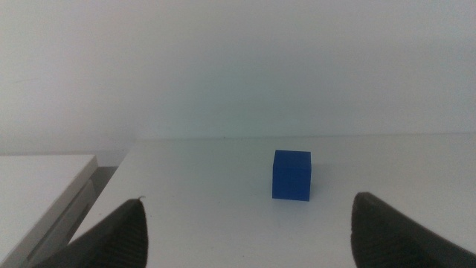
For the blue cube, the width is 5cm.
The camera sees the light grey ledge at a depth of 52cm.
The distance between the lens and the blue cube is 45cm.
